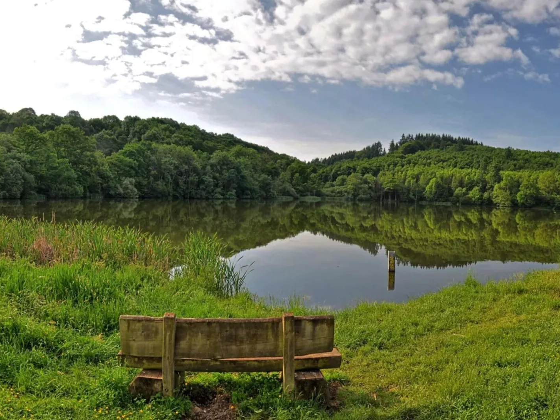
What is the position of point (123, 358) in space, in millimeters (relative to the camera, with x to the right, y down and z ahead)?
(-1489, 1409, 3515)

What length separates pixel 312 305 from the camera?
963 cm

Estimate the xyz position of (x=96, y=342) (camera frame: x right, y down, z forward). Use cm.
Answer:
(-232, 168, 468)

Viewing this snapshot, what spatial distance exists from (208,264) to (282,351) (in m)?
6.63

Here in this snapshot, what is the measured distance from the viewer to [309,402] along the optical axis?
11.6ft

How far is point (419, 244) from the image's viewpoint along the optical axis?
22.4m

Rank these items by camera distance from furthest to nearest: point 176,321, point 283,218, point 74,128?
1. point 74,128
2. point 283,218
3. point 176,321

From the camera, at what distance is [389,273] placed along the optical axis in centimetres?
1235

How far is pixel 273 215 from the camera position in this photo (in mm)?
42369

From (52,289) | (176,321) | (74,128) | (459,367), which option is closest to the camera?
(176,321)

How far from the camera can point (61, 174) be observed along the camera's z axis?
47585 mm

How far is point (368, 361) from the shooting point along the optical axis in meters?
5.26

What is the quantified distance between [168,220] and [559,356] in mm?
28113

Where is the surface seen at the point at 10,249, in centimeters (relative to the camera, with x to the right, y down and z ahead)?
(-679, 101, 929)

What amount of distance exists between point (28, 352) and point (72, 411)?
1351 millimetres

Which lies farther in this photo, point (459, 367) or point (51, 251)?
point (51, 251)

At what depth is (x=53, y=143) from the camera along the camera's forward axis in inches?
2086

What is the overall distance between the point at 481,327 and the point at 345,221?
3221 centimetres

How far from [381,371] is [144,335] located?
3128 mm

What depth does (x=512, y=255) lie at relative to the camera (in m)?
19.6

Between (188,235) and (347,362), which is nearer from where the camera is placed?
(347,362)

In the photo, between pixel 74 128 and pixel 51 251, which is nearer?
pixel 51 251

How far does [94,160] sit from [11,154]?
13.0 m
